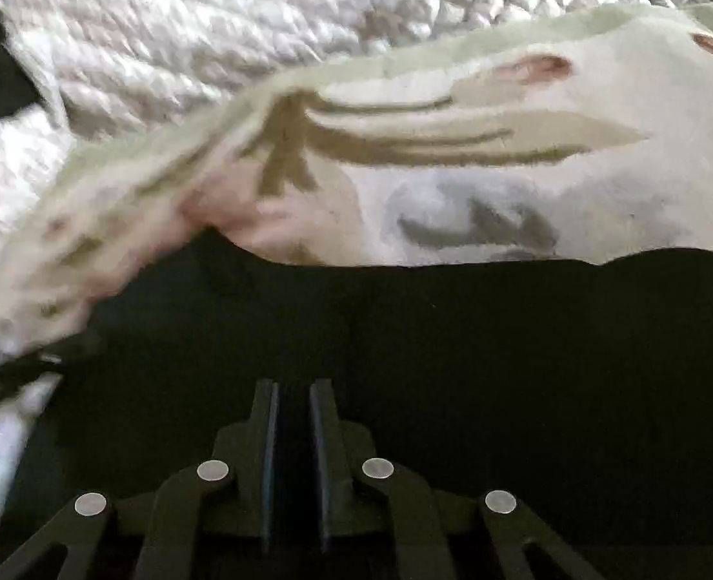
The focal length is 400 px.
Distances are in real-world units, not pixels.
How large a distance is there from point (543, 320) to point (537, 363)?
0.016m

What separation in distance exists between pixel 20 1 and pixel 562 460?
78.1 cm

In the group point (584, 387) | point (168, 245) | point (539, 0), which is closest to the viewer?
point (584, 387)

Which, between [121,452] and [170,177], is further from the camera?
[170,177]

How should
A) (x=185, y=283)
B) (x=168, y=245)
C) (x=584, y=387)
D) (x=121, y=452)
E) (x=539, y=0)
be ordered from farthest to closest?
(x=539, y=0), (x=168, y=245), (x=185, y=283), (x=121, y=452), (x=584, y=387)

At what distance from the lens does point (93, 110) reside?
1.435ft

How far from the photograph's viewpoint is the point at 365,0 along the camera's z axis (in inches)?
12.75

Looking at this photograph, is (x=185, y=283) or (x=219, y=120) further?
(x=219, y=120)

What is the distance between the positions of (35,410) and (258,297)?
0.194 meters

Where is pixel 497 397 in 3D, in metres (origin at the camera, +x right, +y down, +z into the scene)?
(0.044, 0.032, 0.113)

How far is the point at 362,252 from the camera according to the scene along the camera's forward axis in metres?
0.186

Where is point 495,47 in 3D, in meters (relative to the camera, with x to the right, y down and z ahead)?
(0.123, -0.197, 0.270)

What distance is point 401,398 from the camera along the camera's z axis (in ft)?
0.401

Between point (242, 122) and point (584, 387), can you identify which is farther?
point (242, 122)

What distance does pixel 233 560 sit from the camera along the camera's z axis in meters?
0.059

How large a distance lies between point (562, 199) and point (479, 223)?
4.4 cm

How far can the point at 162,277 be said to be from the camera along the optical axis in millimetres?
198

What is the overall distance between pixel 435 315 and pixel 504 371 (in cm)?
3.2

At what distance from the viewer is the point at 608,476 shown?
0.288 ft

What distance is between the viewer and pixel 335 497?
72mm

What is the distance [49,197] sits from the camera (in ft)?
1.312

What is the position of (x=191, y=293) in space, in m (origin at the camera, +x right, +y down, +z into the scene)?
(-0.080, 0.002, 0.183)

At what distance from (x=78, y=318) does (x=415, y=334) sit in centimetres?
26.0
